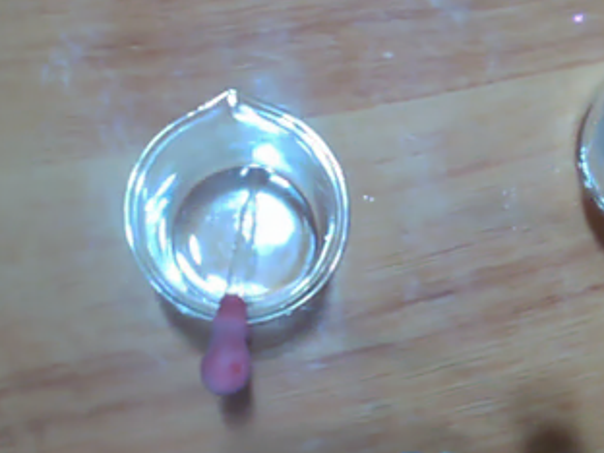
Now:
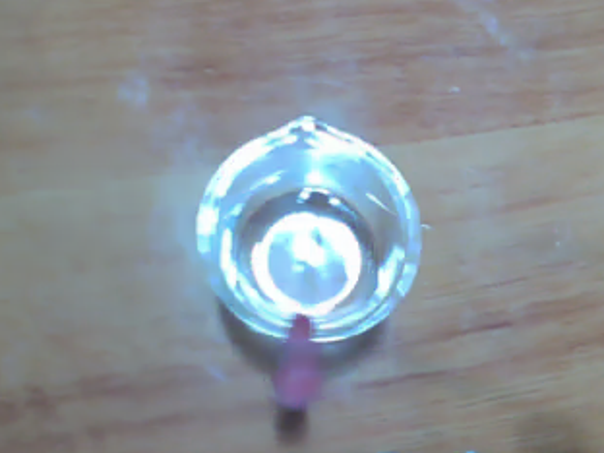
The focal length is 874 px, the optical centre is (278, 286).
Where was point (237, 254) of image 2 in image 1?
[172, 236]
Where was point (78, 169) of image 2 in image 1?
[3, 154]
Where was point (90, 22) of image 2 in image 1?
[7, 0]
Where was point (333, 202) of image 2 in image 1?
[270, 177]
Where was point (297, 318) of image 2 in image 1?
[224, 302]
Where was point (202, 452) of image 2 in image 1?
[148, 438]
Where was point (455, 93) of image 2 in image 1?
[389, 59]
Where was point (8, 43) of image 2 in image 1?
out of view
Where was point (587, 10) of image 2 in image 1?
out of view
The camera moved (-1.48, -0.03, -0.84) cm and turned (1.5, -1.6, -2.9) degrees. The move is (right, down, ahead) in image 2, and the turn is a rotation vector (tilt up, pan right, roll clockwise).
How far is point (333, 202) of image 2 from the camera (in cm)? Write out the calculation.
In image 1: (270, 177)
Lens distortion: small
With the camera's turn undone = (270, 177) rotated by (-1.5, 1.6, 2.9) degrees = (299, 200)
Shift in x = 299 − 333 = -34 px
Pixels from centre = 299 − 278 = 21 px
Depth = (focal length × move right − pixels from centre × move ahead) ÷ shift = (874 × (-1.48) − 21 × (-0.84)) ÷ (-34) = (-1293.52 − (-17.64)) ÷ (-34) = -1275.88 ÷ (-34) = 37.5 cm
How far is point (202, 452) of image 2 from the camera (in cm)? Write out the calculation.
In image 1: (148, 438)
Lens distortion: small
With the camera's turn undone = (148, 438) rotated by (-1.5, 1.6, 2.9) degrees = (164, 455)
Shift in x = 164 − 202 = -38 px
Pixels from centre = 164 − 278 = -114 px
Depth = (focal length × move right − pixels from centre × move ahead) ÷ shift = (874 × (-1.48) − (-114) × (-0.84)) ÷ (-38) = (-1293.52 − 95.76) ÷ (-38) = -1389.28 ÷ (-38) = 36.6 cm
